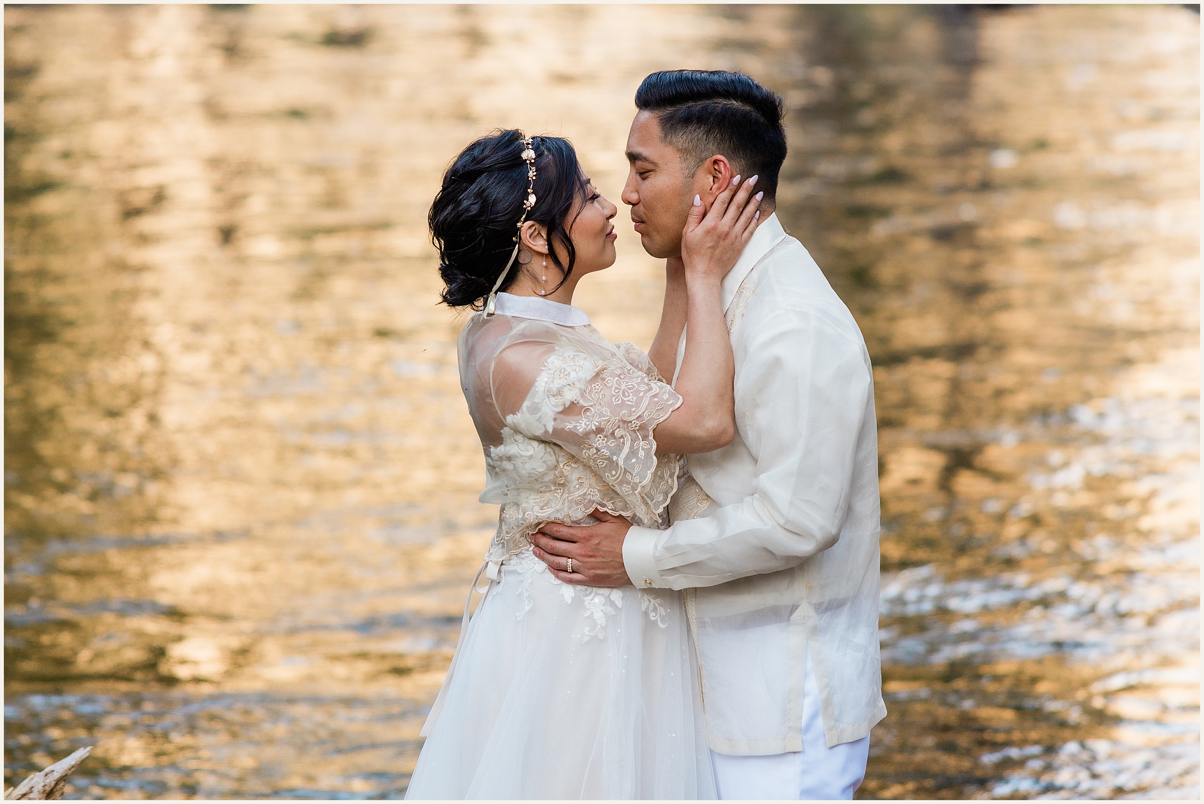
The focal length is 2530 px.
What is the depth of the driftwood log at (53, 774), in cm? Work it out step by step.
Edge pixels: (3, 796), (91, 749)
Physical size ≈ 33.2 cm
Size in pixels = √((91 − 3)² + (796 − 749)²) = 100 px
Depth = focal length × physical size ÷ size in pixels = 2530 × 33.2 ÷ 100 = 840.0 cm
